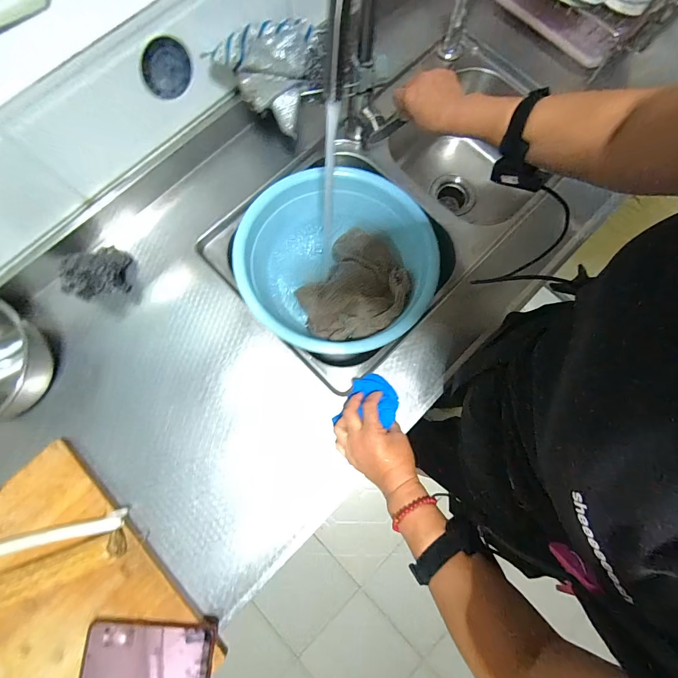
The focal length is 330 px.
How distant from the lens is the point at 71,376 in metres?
0.534

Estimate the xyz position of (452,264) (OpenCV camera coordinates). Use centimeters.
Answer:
(19.9, -13.1, 58.5)

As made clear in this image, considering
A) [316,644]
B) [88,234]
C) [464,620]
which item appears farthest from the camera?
[316,644]

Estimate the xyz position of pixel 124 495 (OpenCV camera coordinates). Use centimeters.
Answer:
(-31.4, 22.9, 48.6)

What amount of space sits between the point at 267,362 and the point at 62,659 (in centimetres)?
48.0

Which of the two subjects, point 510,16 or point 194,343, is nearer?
point 194,343

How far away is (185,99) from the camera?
52.4cm

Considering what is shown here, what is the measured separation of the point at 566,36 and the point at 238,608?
3.631 ft

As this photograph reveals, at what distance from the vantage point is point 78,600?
44.9 cm

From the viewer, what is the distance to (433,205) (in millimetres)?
604

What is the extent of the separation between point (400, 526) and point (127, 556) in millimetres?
384

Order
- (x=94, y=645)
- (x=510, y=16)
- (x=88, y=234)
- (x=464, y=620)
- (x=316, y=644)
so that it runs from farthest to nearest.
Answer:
(x=316, y=644) → (x=510, y=16) → (x=88, y=234) → (x=94, y=645) → (x=464, y=620)

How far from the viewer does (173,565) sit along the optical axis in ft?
1.529

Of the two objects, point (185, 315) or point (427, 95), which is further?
point (185, 315)

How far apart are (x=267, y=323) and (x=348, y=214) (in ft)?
0.956

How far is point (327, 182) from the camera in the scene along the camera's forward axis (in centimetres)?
62.7

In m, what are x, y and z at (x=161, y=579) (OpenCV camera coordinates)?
(-0.244, 0.331, 0.458)

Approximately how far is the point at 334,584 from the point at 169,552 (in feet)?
2.918

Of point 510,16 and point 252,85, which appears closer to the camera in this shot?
point 252,85

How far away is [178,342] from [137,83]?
0.367m

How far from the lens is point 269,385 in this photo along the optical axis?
0.623m

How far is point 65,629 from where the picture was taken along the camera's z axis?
443mm

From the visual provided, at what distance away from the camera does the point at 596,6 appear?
58.0 centimetres
